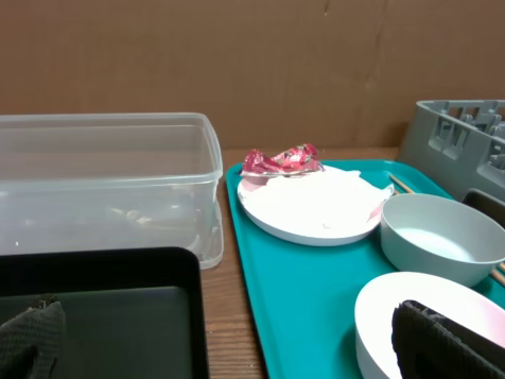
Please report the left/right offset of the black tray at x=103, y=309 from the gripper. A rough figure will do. 11 centimetres left, roughly.
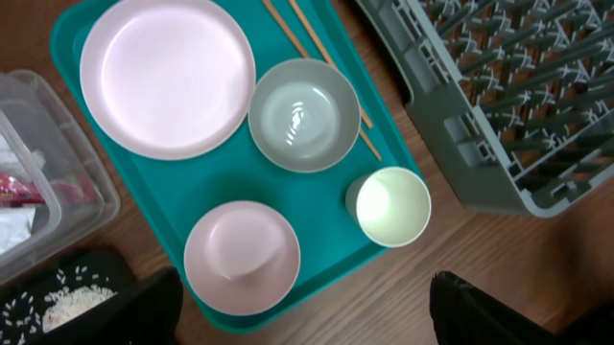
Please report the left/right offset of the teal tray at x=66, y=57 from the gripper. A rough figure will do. 27 centimetres left, roughly.
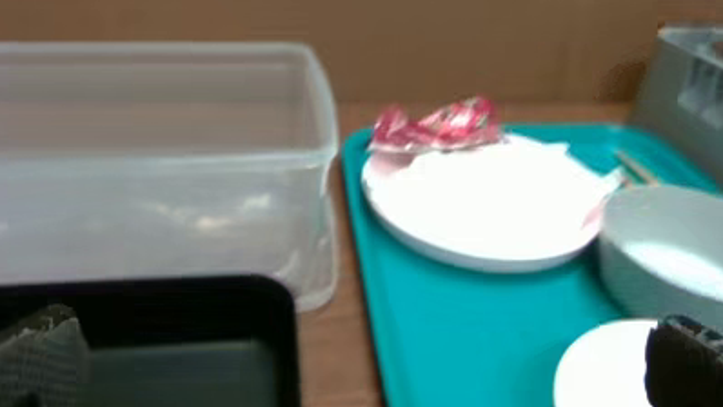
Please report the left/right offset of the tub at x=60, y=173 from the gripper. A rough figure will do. 15 centimetres left, roughly.
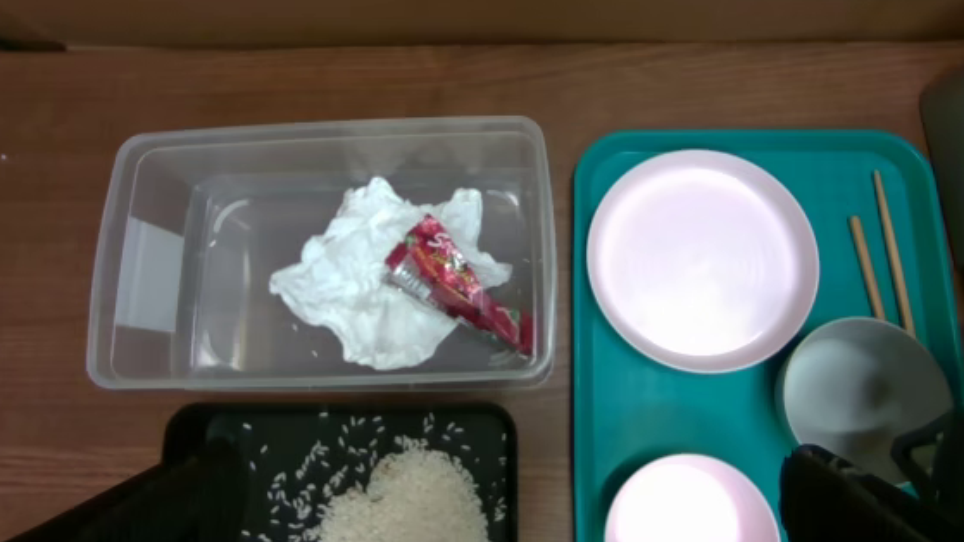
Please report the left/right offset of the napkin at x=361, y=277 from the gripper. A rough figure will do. 13 centimetres left, roughly.
